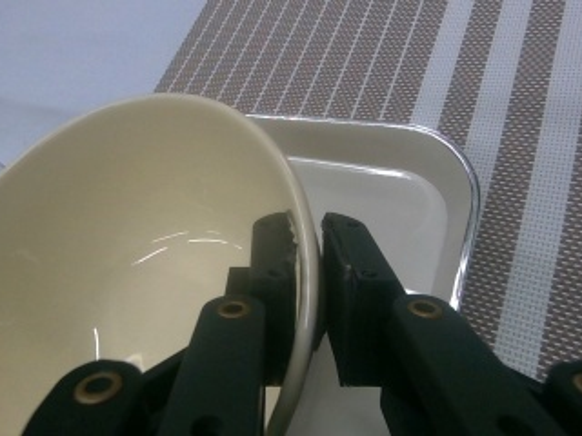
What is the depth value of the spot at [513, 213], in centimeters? 13.5 centimeters
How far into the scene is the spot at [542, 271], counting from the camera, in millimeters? 125 millimeters
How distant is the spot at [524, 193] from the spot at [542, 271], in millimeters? 28 millimeters
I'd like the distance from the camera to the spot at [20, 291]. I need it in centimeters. 11.6 centimeters
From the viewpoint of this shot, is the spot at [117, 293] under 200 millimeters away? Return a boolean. true
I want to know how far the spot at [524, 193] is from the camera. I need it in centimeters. 13.7 centimeters
